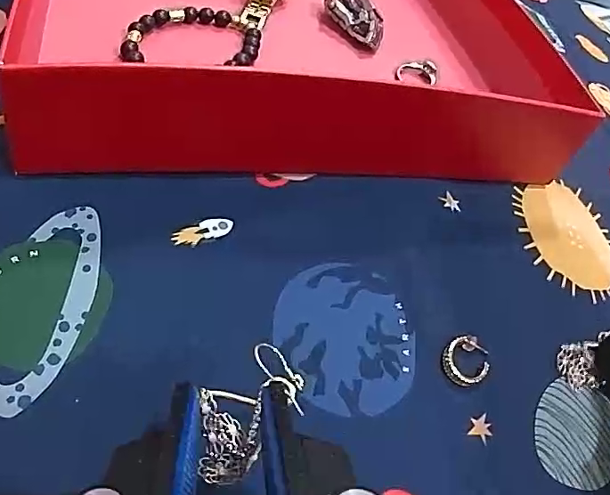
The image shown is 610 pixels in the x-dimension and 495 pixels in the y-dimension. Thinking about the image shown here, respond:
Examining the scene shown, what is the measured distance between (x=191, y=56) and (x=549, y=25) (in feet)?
1.024

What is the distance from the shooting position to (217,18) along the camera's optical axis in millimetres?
247

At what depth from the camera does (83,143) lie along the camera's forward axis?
0.167m

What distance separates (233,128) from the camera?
0.178 metres

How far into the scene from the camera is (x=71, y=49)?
21.2 cm

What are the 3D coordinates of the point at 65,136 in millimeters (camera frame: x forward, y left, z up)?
(161, 76, 36)

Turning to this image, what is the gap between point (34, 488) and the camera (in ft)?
0.401

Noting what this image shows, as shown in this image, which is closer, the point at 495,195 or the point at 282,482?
the point at 282,482

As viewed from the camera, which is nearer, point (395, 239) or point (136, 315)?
point (136, 315)

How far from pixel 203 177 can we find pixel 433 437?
120 millimetres

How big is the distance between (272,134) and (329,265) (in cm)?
4.9

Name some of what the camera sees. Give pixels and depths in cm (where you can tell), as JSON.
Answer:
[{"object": "dark metal watch band", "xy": [353, 16]}, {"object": "dark beaded bracelet", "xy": [189, 29]}, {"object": "lacy silver earring", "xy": [229, 439]}, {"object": "shallow red cardboard tray", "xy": [291, 132], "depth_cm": 18.6}, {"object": "gold link strap", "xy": [262, 0], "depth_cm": 26.1}, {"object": "small ring", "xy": [418, 66]}]

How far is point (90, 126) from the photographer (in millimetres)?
161

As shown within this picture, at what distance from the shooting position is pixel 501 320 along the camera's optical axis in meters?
0.201

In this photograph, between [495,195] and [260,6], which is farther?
[260,6]

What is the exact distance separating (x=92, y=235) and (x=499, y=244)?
160mm

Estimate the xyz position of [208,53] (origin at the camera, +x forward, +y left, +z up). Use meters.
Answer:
(0.235, 0.042, 0.088)

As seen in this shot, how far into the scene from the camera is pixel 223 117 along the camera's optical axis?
172 millimetres
